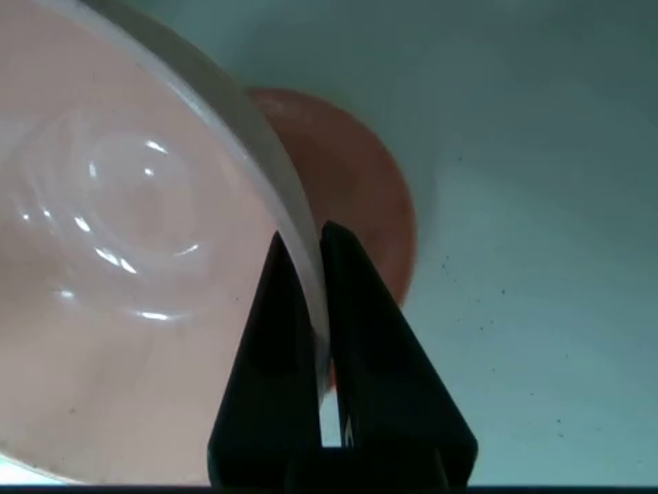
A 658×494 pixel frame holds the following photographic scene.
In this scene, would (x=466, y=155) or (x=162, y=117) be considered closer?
(x=162, y=117)

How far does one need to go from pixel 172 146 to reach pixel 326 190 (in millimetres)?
96

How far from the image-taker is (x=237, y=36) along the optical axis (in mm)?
244

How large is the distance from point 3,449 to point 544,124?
24.4cm

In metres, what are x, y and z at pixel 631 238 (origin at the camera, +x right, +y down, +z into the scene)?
(0.111, -0.003, 0.175)

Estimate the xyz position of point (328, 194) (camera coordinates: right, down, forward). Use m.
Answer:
(-0.001, -0.025, 0.217)

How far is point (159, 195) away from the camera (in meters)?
0.14

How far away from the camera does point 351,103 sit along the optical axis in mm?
220

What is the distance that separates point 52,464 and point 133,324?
0.05 m

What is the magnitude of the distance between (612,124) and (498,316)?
96 mm

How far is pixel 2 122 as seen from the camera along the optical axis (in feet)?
0.44

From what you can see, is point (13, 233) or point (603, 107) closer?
point (13, 233)

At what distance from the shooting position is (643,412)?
0.513 ft

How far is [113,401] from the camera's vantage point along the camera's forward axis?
15.3 cm

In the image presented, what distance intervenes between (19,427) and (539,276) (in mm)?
196

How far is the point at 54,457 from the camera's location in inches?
5.63

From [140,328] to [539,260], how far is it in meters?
0.15

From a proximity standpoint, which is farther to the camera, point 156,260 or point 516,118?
point 516,118

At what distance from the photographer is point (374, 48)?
229 millimetres

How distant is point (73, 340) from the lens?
15.8 cm

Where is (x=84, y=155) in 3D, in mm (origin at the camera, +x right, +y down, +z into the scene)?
(-82, -30, 140)
